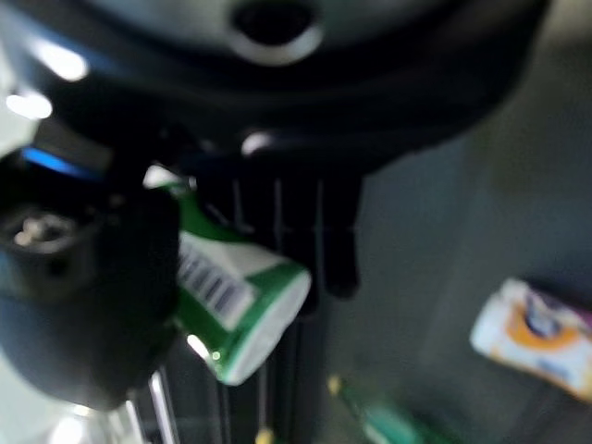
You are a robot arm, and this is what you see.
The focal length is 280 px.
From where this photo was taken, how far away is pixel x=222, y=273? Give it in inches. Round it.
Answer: Pixel x=222, y=273 lies at roughly 3in from the camera.
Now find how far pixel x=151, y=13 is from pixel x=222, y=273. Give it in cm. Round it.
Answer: Pixel x=222, y=273 and pixel x=151, y=13 sit about 6cm from each other.
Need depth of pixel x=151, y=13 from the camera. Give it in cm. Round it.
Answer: Measured from the camera, pixel x=151, y=13 is 4cm away.
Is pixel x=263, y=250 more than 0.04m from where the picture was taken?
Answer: yes
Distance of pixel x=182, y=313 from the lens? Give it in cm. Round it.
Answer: The range from the camera to pixel x=182, y=313 is 8cm.
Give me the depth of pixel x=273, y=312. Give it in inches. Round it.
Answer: The depth of pixel x=273, y=312 is 3in.
